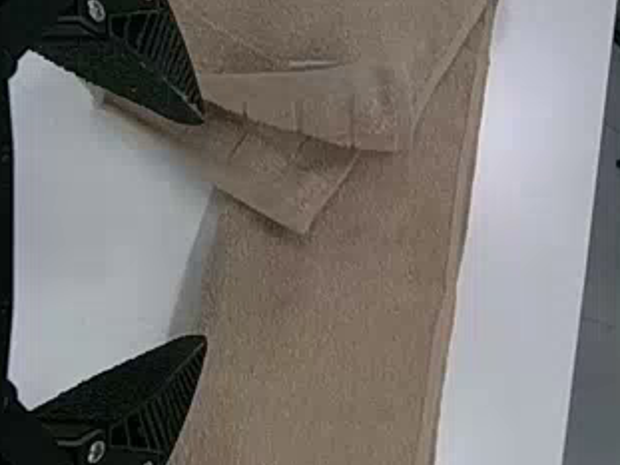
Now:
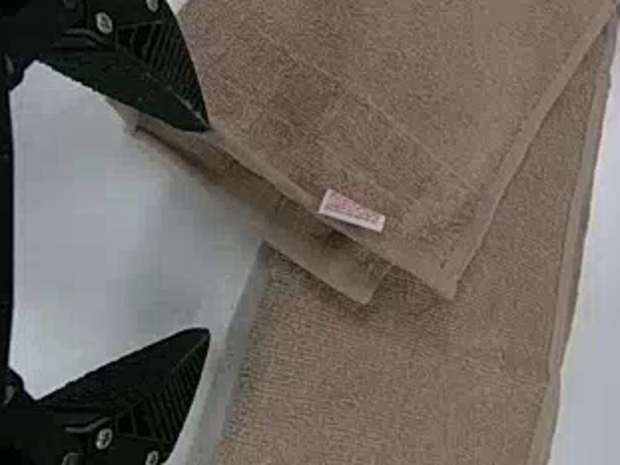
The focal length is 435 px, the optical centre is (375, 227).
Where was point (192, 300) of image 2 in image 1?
[157, 237]
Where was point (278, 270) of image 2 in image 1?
[228, 210]
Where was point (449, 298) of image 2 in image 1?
[367, 228]
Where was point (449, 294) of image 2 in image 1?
[368, 225]
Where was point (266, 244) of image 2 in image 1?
[218, 189]
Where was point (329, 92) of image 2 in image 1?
[265, 68]
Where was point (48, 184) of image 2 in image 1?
[24, 144]
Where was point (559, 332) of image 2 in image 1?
[453, 255]
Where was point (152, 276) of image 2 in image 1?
[122, 218]
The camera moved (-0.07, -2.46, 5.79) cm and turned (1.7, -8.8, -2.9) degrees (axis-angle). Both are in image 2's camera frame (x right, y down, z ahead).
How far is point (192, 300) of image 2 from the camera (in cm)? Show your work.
Same point in image 1: (157, 237)
Lens distortion: small
Corrected for the turn = (157, 237) rotated by (-1.7, 8.8, 2.9) degrees = (235, 240)
Disparity in y = 240 − 300 = -60 px
Pixels from centre = 240 − 227 = 13 px
Depth = (focal length × move down − pixels from centre × move ahead) ÷ disparity = (435 × (-2.46) − 13 × 5.79) ÷ (-60) = (-1070.1 − 75.27) ÷ (-60) = -1145.37 ÷ (-60) = 19.1 cm
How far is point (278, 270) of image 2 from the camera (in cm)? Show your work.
Same point in image 1: (228, 210)
Lens distortion: small
Corrected for the turn = (228, 210) rotated by (-1.7, 8.8, 2.9) degrees = (300, 218)
Disparity in y = 218 − 270 = -52 px
Pixels from centre = 218 − 227 = -9 px
Depth = (focal length × move down − pixels from centre × move ahead) ÷ disparity = (435 × (-2.46) − (-9) × 5.79) ÷ (-52) = (-1070.1 − (-52.11)) ÷ (-52) = -1017.99 ÷ (-52) = 19.6 cm
